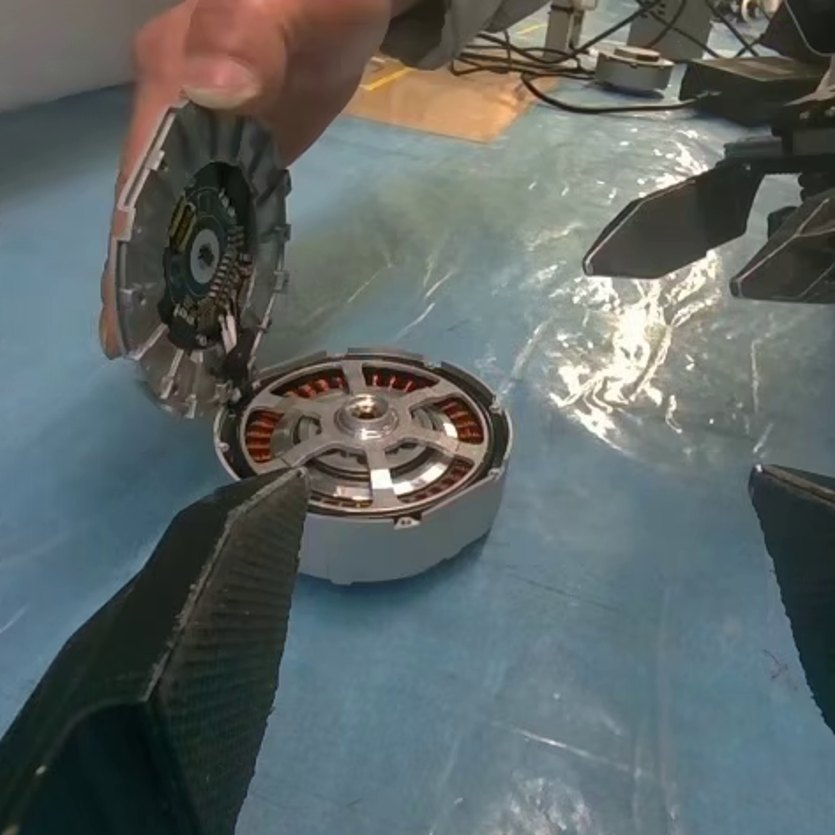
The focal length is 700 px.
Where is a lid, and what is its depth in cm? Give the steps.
Location: (196, 256)
Edges: (172, 410), (225, 116)
Span in the image = sqrt((225 - 172)^2 + (410 - 116)^2) = 299 px
Physical span: about 8.1 cm
Depth = focal length * physical span / span in the image = 700 * 8.1 / 299 = 19.0 cm
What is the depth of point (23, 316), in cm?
31.0
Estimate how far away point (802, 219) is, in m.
0.188
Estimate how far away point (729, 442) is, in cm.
27.8
